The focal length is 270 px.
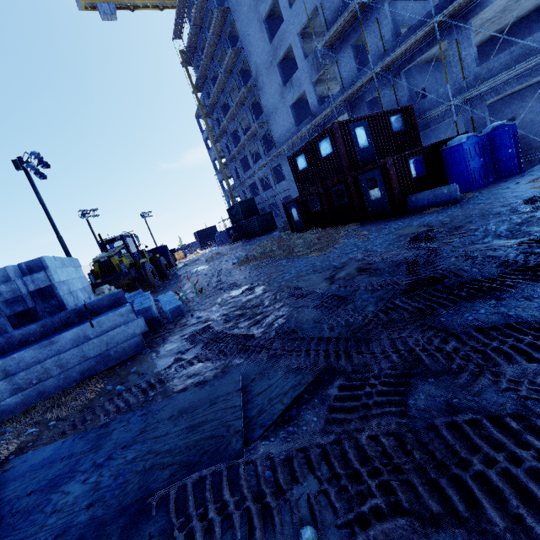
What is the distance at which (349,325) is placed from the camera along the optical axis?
4289 mm

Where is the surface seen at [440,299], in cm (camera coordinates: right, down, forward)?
(264, 45, 419)

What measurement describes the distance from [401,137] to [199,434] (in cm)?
1754

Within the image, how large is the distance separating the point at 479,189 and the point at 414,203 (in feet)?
9.46

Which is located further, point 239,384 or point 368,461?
point 239,384

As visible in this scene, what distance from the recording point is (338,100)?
2050cm

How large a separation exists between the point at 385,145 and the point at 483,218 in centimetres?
912

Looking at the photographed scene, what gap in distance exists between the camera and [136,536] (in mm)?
2100

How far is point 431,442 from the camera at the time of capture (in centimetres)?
208

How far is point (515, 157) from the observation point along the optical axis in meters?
12.1

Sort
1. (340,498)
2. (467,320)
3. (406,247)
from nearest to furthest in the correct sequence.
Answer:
(340,498) < (467,320) < (406,247)

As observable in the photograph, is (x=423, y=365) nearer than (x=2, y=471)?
Yes

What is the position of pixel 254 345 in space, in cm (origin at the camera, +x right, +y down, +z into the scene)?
(-27, 130, 463)

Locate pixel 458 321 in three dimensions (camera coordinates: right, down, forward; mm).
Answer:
(2533, 686, 3627)

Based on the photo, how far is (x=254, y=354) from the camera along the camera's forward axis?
429 centimetres

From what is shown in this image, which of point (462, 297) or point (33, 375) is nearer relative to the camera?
point (462, 297)

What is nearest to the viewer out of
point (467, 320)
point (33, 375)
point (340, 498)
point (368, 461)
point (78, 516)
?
point (340, 498)

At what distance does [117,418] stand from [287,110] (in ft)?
101

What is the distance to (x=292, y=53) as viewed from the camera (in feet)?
88.2

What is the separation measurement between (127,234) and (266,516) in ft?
64.5

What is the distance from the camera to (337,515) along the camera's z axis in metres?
1.79

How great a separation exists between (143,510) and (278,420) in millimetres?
1416

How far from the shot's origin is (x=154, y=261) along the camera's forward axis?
20750 millimetres
